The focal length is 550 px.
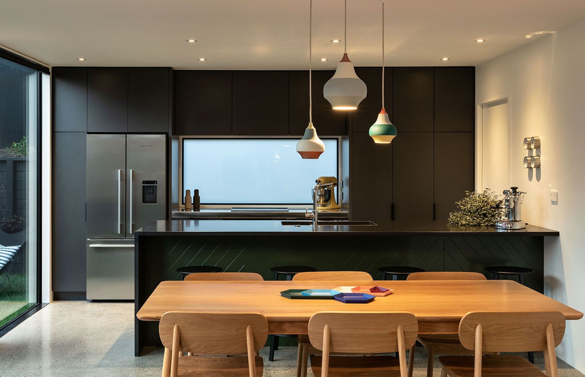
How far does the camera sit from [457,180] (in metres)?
5.96

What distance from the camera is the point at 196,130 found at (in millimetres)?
6137

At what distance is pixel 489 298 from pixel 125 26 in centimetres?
325

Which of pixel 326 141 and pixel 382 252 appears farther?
pixel 326 141

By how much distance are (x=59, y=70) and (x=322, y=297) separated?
450cm

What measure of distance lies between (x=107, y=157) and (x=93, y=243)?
3.11 feet

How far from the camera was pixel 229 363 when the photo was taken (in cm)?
274

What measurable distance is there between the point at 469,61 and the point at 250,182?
114 inches

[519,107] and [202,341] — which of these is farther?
[519,107]

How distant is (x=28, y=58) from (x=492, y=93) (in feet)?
15.1

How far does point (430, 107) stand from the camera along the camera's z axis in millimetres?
5957

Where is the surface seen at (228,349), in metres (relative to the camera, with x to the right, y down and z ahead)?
(-0.28, 0.71, 2.42)

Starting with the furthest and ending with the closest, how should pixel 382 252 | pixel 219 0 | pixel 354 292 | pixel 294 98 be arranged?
pixel 294 98 > pixel 382 252 > pixel 219 0 > pixel 354 292

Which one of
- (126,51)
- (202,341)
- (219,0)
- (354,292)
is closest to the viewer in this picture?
(202,341)

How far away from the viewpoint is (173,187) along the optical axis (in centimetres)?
619

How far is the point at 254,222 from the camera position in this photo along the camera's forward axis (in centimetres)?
469

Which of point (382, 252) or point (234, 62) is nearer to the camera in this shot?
point (382, 252)

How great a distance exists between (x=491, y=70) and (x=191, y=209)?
3.59m

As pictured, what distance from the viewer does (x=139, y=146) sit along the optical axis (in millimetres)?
5918

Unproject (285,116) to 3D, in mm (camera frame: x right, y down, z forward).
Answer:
(-78, -798, 6113)

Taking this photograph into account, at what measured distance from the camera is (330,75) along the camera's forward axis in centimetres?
612

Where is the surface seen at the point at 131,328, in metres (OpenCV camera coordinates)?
(-1.42, 1.24, 4.84)

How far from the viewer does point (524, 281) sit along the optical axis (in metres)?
4.34
